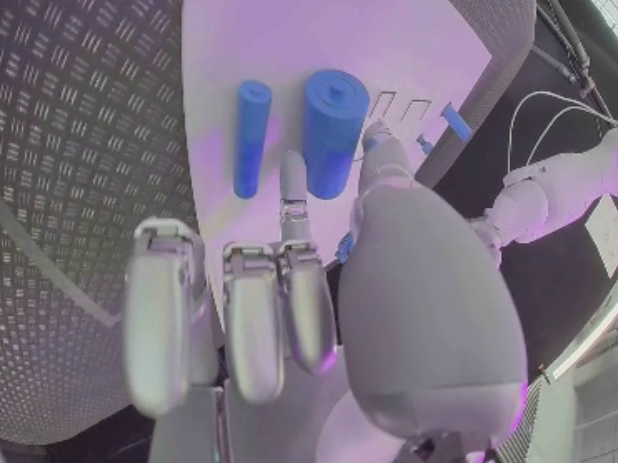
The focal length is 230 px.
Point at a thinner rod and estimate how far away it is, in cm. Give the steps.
Pixel: (250, 137)
Edge pixels: (250, 197), (255, 81)
Apparent span = √((255 − 250)² + (197 − 81)²) = 116 px
Real span ≈ 4.9 cm
Depth = focal length × real span / apparent span = 230 × 4.9 / 116 = 9.7 cm
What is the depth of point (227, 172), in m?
0.115
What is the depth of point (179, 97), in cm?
7.4
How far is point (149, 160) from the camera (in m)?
0.080
